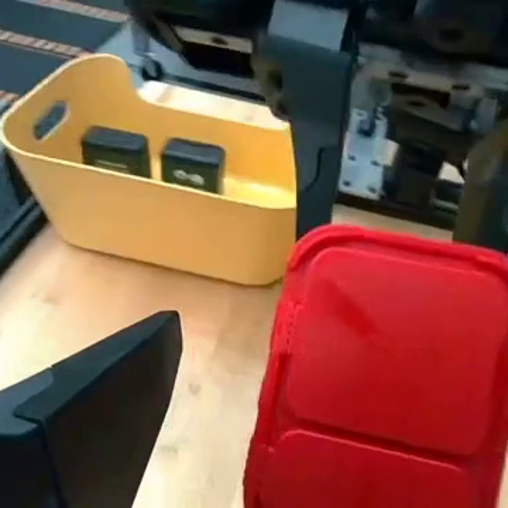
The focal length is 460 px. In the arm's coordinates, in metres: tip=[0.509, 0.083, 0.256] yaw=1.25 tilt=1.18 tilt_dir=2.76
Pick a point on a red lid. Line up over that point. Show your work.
Red lid: at (400, 352)
Where the gripper would land: (331, 338)
Gap right in the picture ≈ 0.009 m
Gap up in the picture ≈ -0.015 m
Picture right, in the arm's axes = (cos(yaw), sin(yaw)) = (cos(1.25), sin(1.25)) = (0.315, 0.949)
Picture up, in the arm's axes = (-sin(yaw), cos(yaw)) = (-0.949, 0.315)
Move = gap right · picture right + gap up · picture up = 0.009 · (0.315, 0.949) + (-0.015) · (-0.949, 0.315) = (0.017, 0.004) m
Goal = tip + move = (0.509, 0.083) + (0.017, 0.004) = (0.526, 0.087) m
Distance to move = √(0.017² + 0.004²) = 0.017 m
Already lined up (within 0.02 m)? 0.017 < 0.02, so yes
